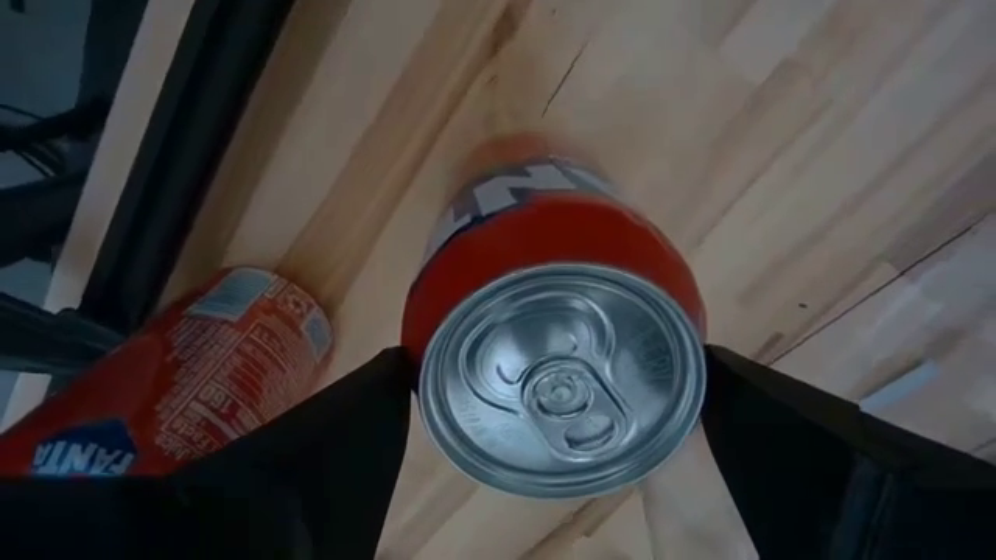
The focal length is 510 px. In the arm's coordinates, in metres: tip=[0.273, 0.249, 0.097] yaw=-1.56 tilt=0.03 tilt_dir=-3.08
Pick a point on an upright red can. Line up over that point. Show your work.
Upright red can: pixel (557, 366)
Going straight down, the gripper lands at: (548, 373)
Gap right in the picture ≈ 0.001 m
Gap up in the picture ≈ 0.008 m
Picture right, in the arm's axes = (cos(yaw), sin(yaw)) = (cos(-1.56), sin(-1.56)) = (0.011, -1.000)
Picture up, in the arm's axes = (-sin(yaw), cos(yaw)) = (1.000, 0.011)
Move = gap right · picture right + gap up · picture up = 0.001 · (0.011, -1.000) + 0.008 · (1.000, 0.011) = (0.008, -0.001) m
New position = tip + move = (0.273, 0.249) + (0.008, -0.001) = (0.281, 0.248) m
Length of the move = √(0.008² + (-0.001)²) = 0.008 m
Lined up before moving (within 0.02 m)? 0.008 < 0.02, so yes
